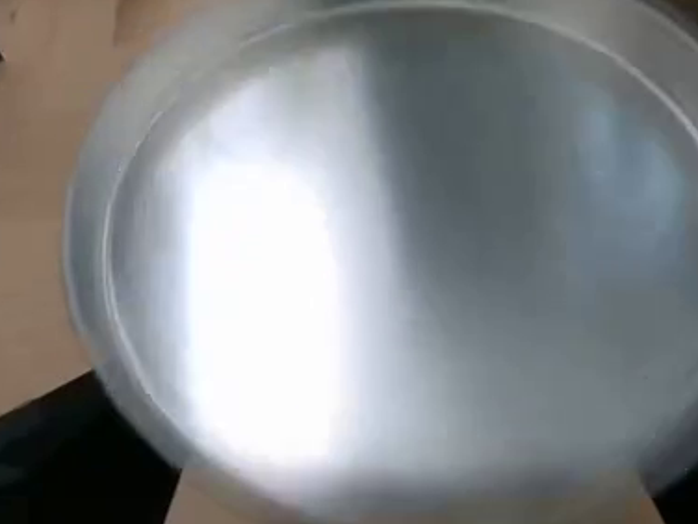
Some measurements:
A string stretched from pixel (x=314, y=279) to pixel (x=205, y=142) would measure 1.0 inches.
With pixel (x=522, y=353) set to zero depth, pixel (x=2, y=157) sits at 5.6 inches.
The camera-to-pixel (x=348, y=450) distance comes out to 2.4 inches.
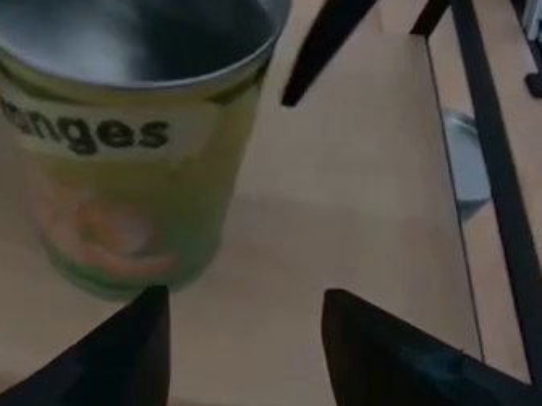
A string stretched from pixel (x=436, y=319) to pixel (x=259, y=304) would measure 2.6 inches.
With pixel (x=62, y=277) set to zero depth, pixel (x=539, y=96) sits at 13.6 inches.
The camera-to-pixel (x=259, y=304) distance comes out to 7.3 inches.
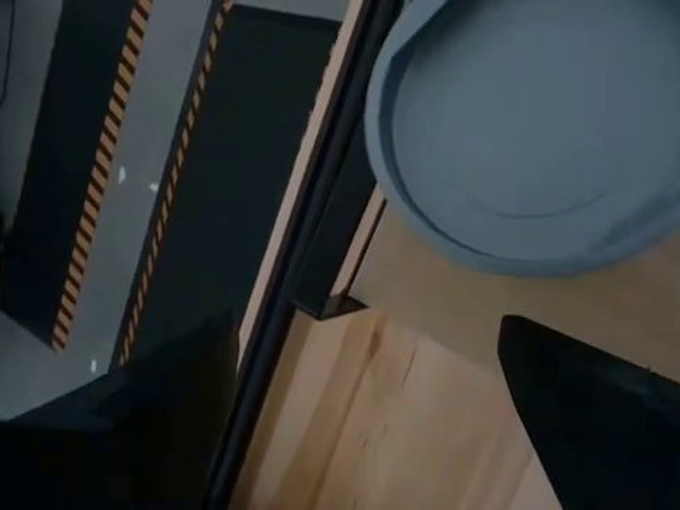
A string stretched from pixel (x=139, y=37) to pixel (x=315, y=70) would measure 29.9 inches.
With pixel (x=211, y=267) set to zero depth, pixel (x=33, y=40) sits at 16.4 inches.
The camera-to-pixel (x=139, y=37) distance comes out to 62.7 inches.
